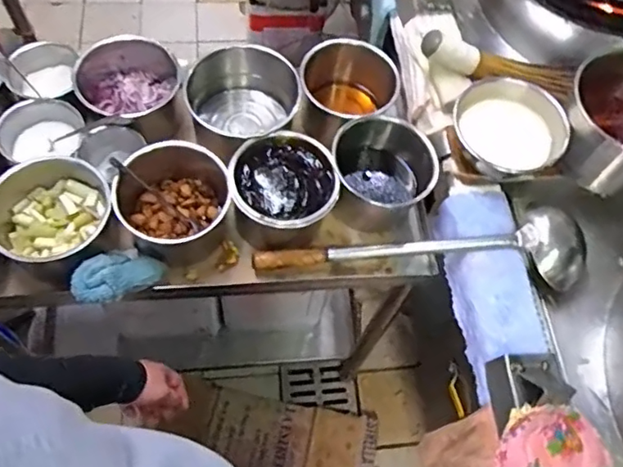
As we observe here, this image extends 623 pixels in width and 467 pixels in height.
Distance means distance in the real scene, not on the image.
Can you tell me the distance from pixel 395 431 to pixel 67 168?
110.8 cm

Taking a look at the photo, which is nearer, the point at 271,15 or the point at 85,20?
the point at 271,15

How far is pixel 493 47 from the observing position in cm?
117.6

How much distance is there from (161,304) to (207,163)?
0.49 m

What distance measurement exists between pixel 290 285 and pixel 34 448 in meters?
0.59

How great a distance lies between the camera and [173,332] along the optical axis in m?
1.29

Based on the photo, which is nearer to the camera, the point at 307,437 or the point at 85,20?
the point at 307,437

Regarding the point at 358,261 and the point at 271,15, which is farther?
the point at 271,15

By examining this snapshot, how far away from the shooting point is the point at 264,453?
1.43m

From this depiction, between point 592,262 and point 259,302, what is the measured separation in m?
0.69

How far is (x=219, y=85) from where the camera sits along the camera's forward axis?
3.067 feet

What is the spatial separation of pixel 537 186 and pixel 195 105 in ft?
1.94

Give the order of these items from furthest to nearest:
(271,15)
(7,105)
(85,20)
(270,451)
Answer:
1. (85,20)
2. (271,15)
3. (270,451)
4. (7,105)

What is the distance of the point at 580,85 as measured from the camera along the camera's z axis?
880 millimetres

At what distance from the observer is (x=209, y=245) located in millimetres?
831

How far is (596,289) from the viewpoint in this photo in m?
0.92

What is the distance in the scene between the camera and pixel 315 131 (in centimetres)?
91.2

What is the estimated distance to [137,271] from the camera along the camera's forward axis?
0.77 meters

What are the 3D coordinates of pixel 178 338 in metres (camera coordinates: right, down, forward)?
(-0.305, 0.241, 1.299)

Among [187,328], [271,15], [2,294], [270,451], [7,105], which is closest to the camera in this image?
[2,294]

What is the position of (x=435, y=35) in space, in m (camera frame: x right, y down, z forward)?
(0.199, -0.317, 0.905)

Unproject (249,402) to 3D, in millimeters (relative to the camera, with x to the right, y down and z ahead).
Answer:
(-163, 445, 1480)

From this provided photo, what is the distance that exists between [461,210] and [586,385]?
1.037 ft
